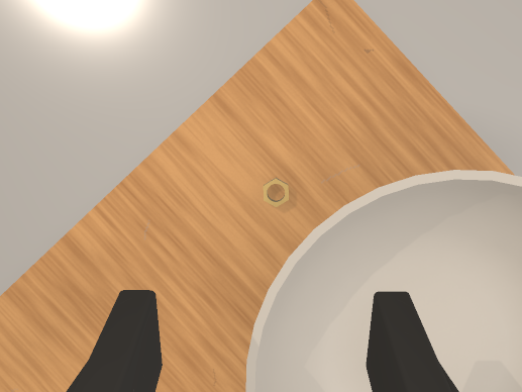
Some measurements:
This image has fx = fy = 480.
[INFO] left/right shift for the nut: 0.005 meters right
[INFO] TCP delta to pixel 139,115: 0.049 meters left / 0.034 meters up / 0.083 meters forward
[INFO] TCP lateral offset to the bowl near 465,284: 0.076 meters right
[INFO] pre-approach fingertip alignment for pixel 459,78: 0.075 meters right / 0.048 meters up
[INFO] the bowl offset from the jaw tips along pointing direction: 0.052 meters
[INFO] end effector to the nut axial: 0.065 meters
